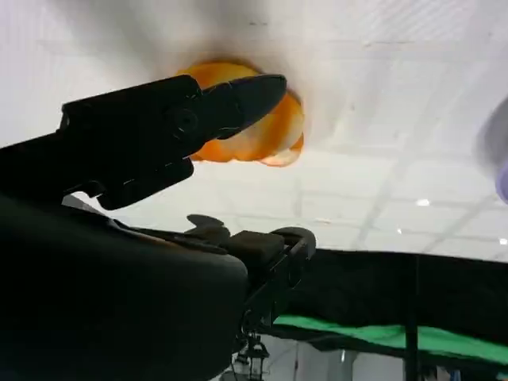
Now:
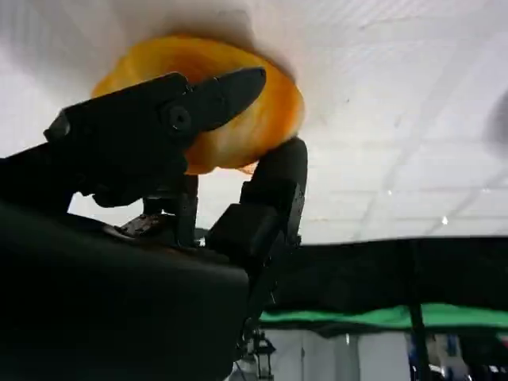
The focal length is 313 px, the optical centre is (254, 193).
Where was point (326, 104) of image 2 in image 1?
[332, 110]
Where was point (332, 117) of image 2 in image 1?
[336, 123]
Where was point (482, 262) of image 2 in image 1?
[483, 290]
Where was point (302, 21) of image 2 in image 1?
[314, 37]
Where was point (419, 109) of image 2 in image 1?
[414, 123]
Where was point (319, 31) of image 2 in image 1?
[328, 46]
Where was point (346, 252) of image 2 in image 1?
[348, 263]
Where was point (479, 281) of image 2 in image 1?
[478, 308]
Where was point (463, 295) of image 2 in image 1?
[461, 321]
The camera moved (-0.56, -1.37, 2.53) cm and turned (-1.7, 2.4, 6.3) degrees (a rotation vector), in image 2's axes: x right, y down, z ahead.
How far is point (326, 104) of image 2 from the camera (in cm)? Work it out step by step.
Same point in image 1: (332, 110)
Lens distortion: small
With the camera's turn undone = (332, 110) rotated by (1.7, -2.4, -6.3) degrees = (309, 93)
Parallax in x = 309 − 326 = -17 px
Pixels from centre = 309 − 254 = 55 px
Depth = (focal length × move right − pixels from centre × move ahead) ÷ parallax = (313 × (-0.56) − 55 × 2.53) ÷ (-17) = (-175.28 − 139.15) ÷ (-17) = -314.43 ÷ (-17) = 18.5 cm
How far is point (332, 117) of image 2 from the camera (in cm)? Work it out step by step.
Same point in image 1: (336, 123)
Lens distortion: small
With the camera's turn undone = (336, 123) rotated by (1.7, -2.4, -6.3) degrees = (314, 106)
Parallax in x = 314 − 332 = -18 px
Pixels from centre = 314 − 254 = 60 px
Depth = (focal length × move right − pixels from centre × move ahead) ÷ parallax = (313 × (-0.56) − 60 × 2.53) ÷ (-18) = (-175.28 − 151.8) ÷ (-18) = -327.08 ÷ (-18) = 18.2 cm
